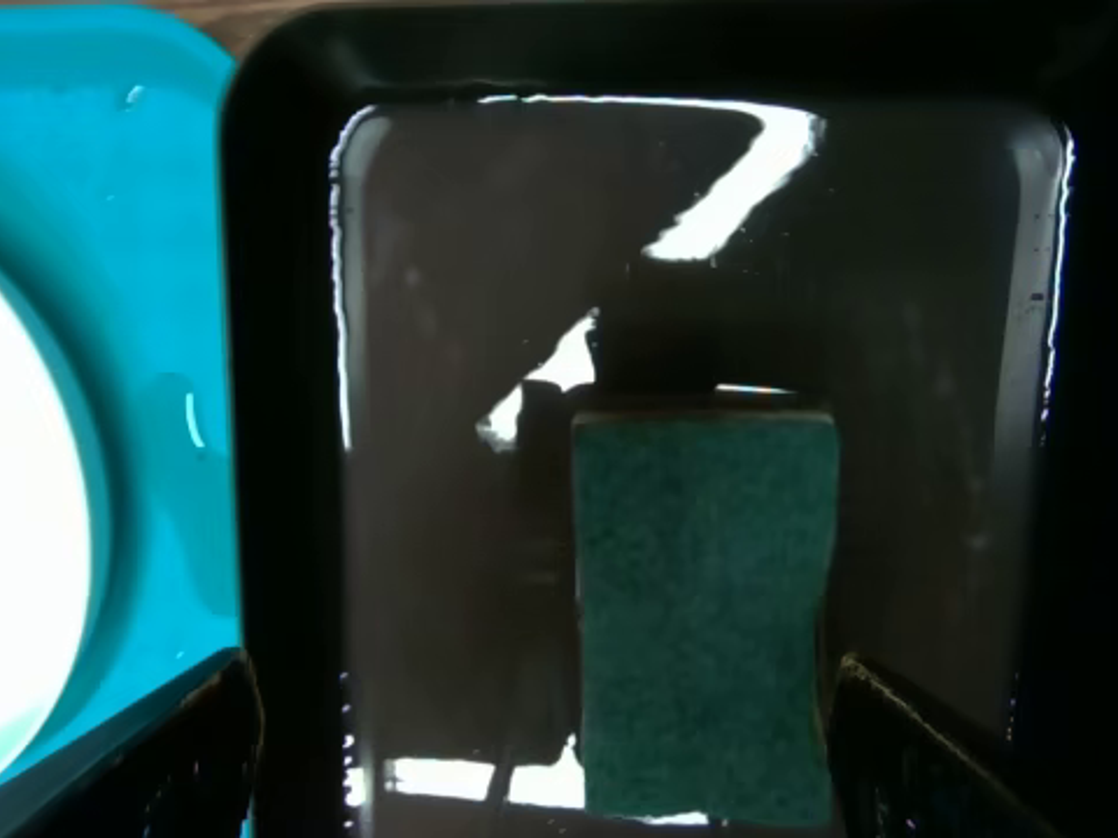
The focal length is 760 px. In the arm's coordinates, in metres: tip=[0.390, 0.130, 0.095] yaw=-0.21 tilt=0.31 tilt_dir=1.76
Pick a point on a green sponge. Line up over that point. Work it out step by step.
Green sponge: pixel (704, 487)
Going straight down, the gripper lands at: (580, 535)
Error right in the image ≈ 0.025 m
Error up in the image ≈ 0.011 m
Image right, in the arm's axes = (cos(yaw), sin(yaw)) = (cos(-0.21), sin(-0.21)) = (0.978, -0.208)
Image up, in the arm's axes = (-sin(yaw), cos(yaw)) = (0.208, 0.978)
Move = error right × image right + error up × image up = 0.025 × (0.978, -0.208) + 0.011 × (0.208, 0.978) = (0.027, 0.006) m
New position = tip + move = (0.390, 0.130) + (0.027, 0.006) = (0.417, 0.136) m
Length of the move = √(0.027² + 0.006²) = 0.028 m
Lined up to begin with (within 0.02 m)? 0.028 ≥ 0.02, so no
